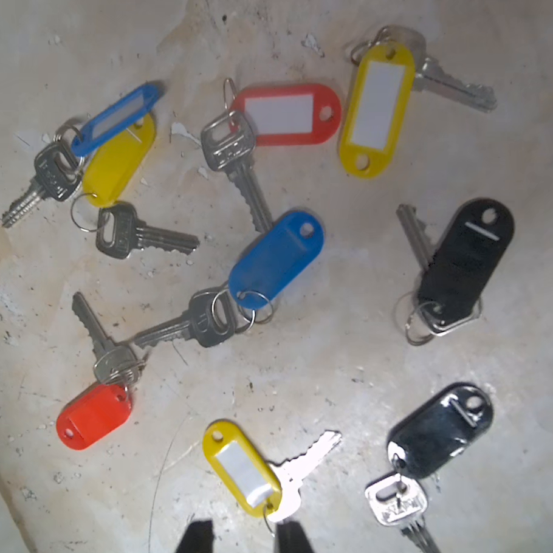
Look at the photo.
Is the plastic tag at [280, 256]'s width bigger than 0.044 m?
no
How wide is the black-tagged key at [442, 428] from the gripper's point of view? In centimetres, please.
2.5
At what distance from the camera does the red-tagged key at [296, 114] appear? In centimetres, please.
17.6
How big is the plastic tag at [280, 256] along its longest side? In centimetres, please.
4.8
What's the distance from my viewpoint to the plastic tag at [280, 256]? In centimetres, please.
18.2
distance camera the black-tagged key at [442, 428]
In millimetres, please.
177
